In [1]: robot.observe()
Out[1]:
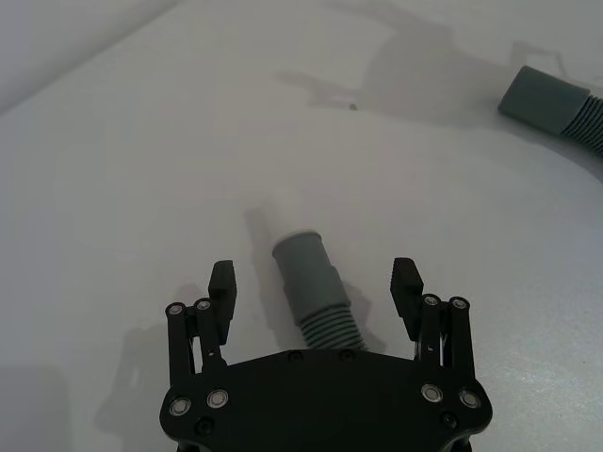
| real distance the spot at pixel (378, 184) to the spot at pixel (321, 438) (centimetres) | 15.7 |
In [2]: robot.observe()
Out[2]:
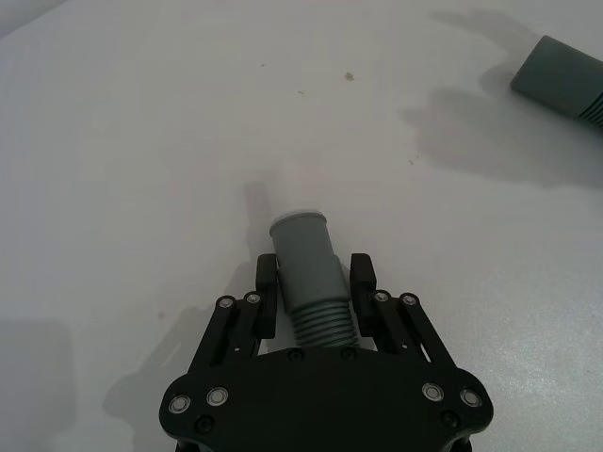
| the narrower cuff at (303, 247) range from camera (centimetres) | 15.2 |
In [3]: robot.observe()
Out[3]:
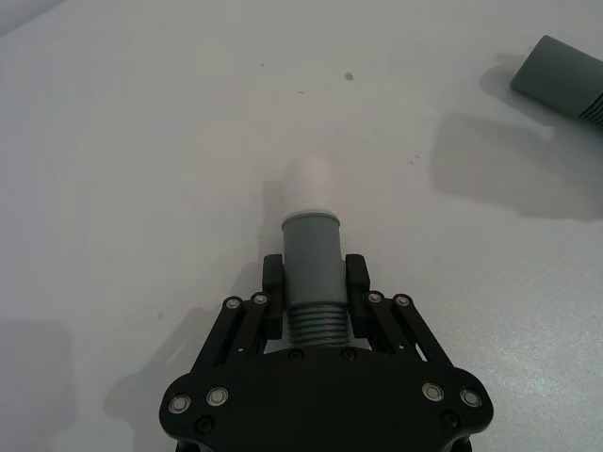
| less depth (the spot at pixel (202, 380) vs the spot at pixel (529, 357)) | spot at pixel (202, 380) |
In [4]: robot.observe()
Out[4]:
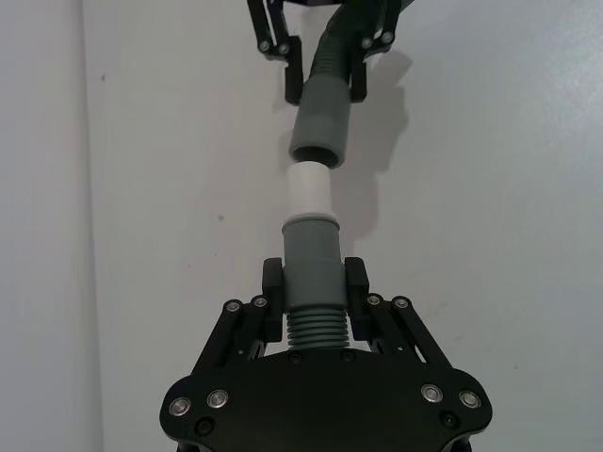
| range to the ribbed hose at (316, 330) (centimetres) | 13.4 |
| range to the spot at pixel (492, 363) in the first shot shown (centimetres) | 16.7 |
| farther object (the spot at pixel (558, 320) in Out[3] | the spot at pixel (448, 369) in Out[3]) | spot at pixel (558, 320) in Out[3] |
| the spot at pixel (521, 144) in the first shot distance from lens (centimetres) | 22.7 |
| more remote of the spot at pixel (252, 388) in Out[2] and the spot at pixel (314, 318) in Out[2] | spot at pixel (314, 318) in Out[2] |
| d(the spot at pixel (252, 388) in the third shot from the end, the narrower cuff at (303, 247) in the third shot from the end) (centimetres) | 6.6 |
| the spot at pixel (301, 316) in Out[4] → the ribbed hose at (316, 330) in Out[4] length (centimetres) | 0.7 |
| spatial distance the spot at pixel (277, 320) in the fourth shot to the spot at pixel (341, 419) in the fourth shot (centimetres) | 5.3 |
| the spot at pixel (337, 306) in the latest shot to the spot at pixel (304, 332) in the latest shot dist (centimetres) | 1.6 |
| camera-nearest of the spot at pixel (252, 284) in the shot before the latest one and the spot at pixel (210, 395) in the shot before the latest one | spot at pixel (210, 395) in the shot before the latest one |
